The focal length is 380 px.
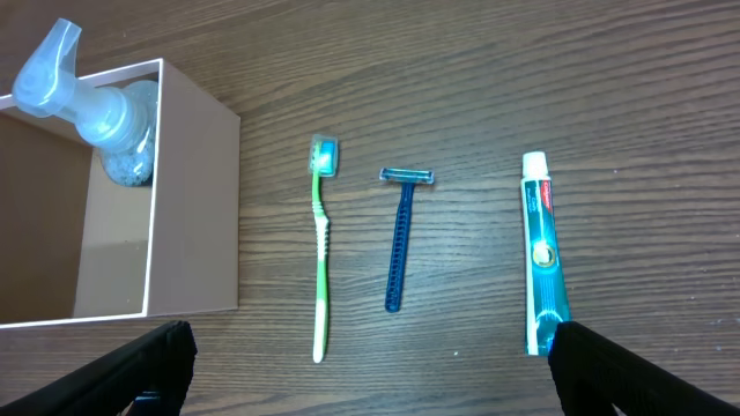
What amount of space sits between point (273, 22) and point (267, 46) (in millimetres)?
29

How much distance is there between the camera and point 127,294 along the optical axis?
360 mm

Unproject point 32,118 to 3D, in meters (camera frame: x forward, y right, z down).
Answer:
(0.338, -0.303, -0.080)

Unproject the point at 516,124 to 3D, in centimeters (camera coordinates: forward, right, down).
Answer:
(30.7, 12.3, -6.7)

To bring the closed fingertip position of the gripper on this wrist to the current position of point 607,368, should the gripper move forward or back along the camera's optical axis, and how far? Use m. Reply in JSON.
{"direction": "back", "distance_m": 0.023}

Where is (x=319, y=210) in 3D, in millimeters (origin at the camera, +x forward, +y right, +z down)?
(322, -40, 4)

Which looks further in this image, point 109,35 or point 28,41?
point 28,41

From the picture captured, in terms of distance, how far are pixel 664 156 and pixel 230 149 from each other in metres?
0.355

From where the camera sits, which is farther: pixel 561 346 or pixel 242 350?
pixel 242 350

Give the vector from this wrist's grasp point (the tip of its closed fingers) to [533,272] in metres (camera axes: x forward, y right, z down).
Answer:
(0.170, 0.119, 0.012)

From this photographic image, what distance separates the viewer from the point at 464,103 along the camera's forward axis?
321 mm

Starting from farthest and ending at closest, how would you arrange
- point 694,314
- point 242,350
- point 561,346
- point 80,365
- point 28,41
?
point 28,41 > point 80,365 > point 242,350 > point 694,314 > point 561,346

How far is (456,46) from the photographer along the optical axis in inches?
13.18

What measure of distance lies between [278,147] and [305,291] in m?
0.138

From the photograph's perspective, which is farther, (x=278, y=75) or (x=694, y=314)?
(x=278, y=75)

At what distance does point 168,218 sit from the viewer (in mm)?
259

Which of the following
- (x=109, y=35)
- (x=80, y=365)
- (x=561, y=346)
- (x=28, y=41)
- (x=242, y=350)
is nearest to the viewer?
(x=561, y=346)

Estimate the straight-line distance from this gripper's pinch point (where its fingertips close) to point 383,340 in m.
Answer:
0.212

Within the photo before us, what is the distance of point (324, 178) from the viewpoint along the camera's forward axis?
0.338 meters

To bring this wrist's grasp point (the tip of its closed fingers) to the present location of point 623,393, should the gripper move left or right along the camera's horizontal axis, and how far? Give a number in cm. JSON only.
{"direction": "right", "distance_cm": 4.7}

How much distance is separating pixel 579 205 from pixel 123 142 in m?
0.331

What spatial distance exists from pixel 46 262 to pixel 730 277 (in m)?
0.554

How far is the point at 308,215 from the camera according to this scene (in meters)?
0.334

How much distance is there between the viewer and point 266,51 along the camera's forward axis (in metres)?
0.385

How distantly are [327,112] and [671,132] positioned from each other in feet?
0.904

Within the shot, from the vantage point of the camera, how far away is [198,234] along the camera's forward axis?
289mm

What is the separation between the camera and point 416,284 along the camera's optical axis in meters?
0.298
